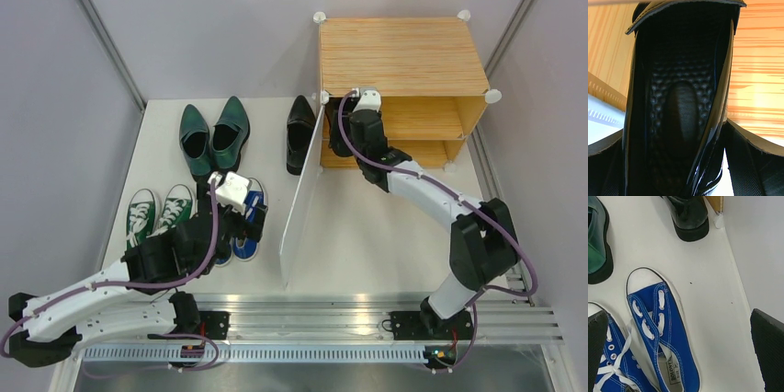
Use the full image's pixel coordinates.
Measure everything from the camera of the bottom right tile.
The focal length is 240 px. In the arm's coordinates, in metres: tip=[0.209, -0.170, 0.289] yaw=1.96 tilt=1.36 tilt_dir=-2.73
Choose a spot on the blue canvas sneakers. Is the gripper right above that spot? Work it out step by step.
Blue canvas sneakers: pixel (658, 350)
Spot straight below the gripper: (700, 373)
Gap right in the picture ≈ -0.061 m
Gap up in the picture ≈ 0.028 m
Picture right, in the arm's axes = (cos(yaw), sin(yaw)) = (cos(1.96), sin(1.96)) = (-0.379, 0.925)
Picture up, in the arm's axes = (-sin(yaw), cos(yaw)) = (-0.925, -0.379)
Move = gap right * picture right + gap up * picture up = -0.061 * (-0.379, 0.925) + 0.028 * (-0.925, -0.379) = (-0.003, -0.067) m
Target = tip + move = (0.209, -0.170) + (-0.003, -0.067) = (0.206, -0.237) m
Length of the move = sqrt((-0.003)^2 + (-0.067)^2) = 0.067 m
Lined up (within 0.02 m)? 0.067 >= 0.02, so no
